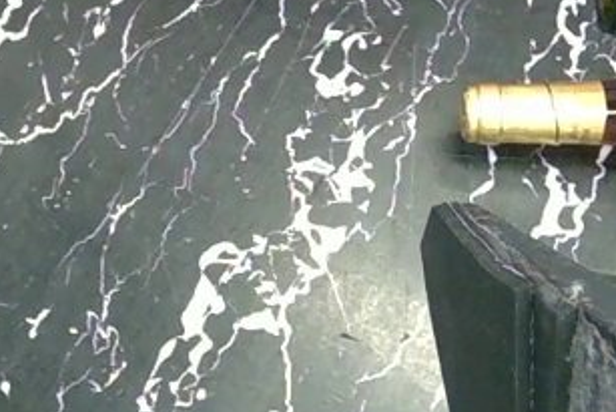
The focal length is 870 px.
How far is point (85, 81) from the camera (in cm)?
48.3
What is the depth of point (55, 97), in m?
0.482
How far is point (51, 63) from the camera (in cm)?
48.9
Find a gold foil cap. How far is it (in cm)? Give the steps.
Location: (512, 111)
Opposite edges: (462, 113), (606, 113)
Span in the image = 606 - 462 = 144 px
Real span: about 6.3 cm
Distance = focal length * real span / span in the image = 870 * 6.3 / 144 = 38.1 cm
